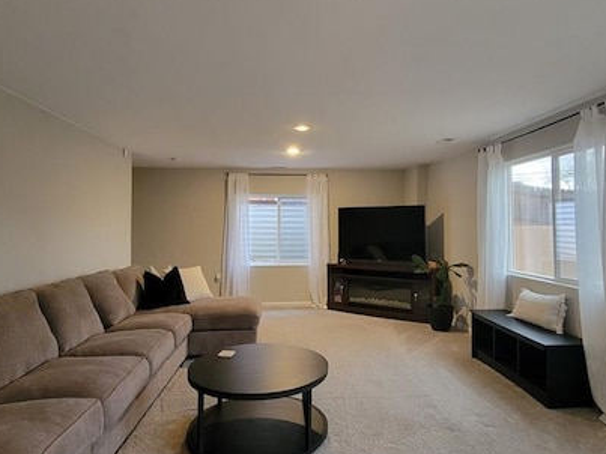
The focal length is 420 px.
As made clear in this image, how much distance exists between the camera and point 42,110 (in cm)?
341

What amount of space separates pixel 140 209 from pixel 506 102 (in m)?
5.58

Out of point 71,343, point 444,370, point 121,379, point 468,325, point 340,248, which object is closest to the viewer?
point 121,379

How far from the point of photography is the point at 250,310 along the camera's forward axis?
424 cm

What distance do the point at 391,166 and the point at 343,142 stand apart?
2.25m

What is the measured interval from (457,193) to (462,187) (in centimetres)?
16

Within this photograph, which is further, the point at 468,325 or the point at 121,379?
the point at 468,325

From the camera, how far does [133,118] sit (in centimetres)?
362

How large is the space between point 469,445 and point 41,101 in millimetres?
3809

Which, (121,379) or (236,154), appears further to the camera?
(236,154)

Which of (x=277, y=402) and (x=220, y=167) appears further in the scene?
(x=220, y=167)

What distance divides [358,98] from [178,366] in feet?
9.13

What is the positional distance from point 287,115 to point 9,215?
2171mm

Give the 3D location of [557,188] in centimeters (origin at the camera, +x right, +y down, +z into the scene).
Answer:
(225, -34, 363)

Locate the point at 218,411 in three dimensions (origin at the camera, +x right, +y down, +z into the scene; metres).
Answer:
(-0.57, 1.25, 2.91)

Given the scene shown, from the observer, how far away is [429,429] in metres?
2.76

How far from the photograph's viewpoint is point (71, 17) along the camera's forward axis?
6.16 feet

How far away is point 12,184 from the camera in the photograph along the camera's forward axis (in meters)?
3.06

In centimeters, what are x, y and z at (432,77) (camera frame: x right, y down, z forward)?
(81, -94, 257)

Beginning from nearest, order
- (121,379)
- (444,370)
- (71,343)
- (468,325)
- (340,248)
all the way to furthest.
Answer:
(121,379)
(71,343)
(444,370)
(468,325)
(340,248)

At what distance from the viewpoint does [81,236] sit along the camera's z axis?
162 inches

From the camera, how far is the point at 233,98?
303 cm

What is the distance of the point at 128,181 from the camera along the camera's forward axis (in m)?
5.30
